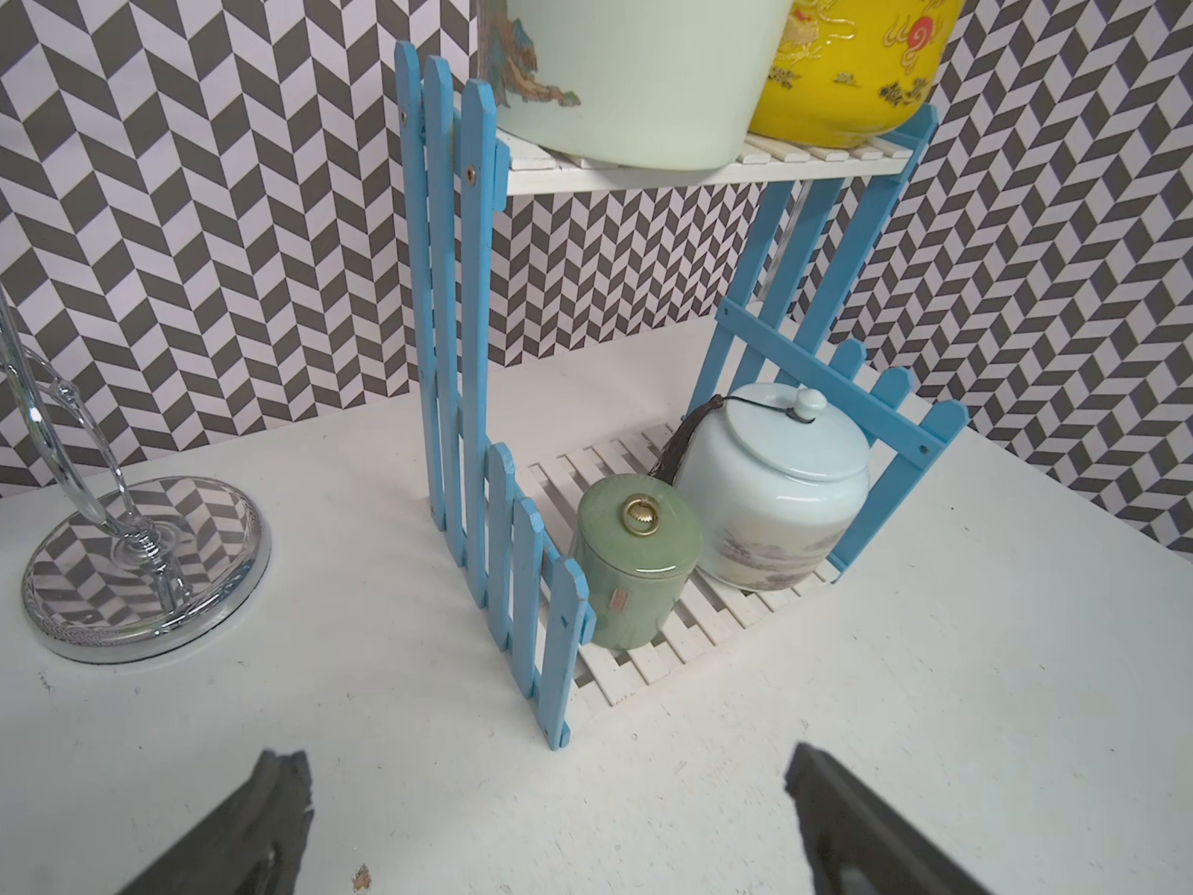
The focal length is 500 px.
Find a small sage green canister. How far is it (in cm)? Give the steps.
Pixel: (637, 532)
Edge pixels: (618, 648), (648, 476)
Apparent size = √((648 − 618)² + (648 − 476)²) = 175 px
Real size ≈ 11.4 cm
Distance = focal length × real size ÷ apparent size = 500 × 11.4 ÷ 175 = 32.6 cm
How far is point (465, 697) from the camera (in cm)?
33.2
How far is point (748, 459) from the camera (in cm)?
34.8
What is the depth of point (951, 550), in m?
0.478
